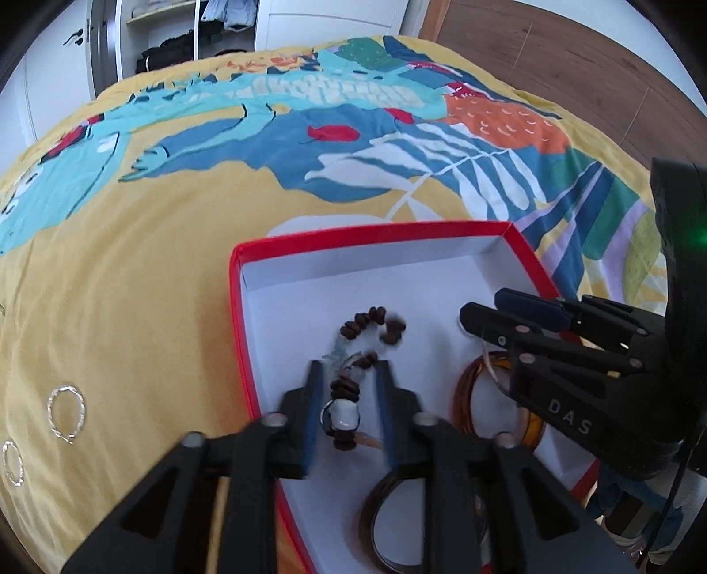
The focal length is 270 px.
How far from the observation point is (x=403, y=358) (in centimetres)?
15.0

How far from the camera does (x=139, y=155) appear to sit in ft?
0.711

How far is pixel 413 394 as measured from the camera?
95 millimetres

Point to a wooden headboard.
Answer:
(574,58)

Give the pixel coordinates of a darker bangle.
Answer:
[379,517]

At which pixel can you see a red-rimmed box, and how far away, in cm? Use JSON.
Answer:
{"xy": [376, 231], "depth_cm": 15.2}

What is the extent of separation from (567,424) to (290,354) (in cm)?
13.3

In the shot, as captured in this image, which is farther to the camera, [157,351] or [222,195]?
[222,195]

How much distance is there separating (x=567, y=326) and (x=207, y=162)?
1.045 ft

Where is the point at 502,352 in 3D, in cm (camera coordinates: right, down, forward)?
(9.7, 3.5, 15.0)

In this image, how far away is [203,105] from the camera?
0.298 m

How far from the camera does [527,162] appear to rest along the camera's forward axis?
1.013ft

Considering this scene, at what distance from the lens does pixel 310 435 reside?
0.078 metres

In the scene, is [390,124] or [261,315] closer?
[261,315]

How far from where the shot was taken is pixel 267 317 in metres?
0.148

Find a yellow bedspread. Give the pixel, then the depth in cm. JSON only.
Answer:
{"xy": [132, 274], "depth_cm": 14.3}

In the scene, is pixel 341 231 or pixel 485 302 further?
pixel 485 302

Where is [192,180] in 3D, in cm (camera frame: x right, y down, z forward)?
(-14.0, -10.4, 19.6)

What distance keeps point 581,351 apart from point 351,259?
0.134 meters

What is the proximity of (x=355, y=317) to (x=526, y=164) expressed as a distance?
14.63 inches

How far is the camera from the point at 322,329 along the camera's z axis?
0.150 meters
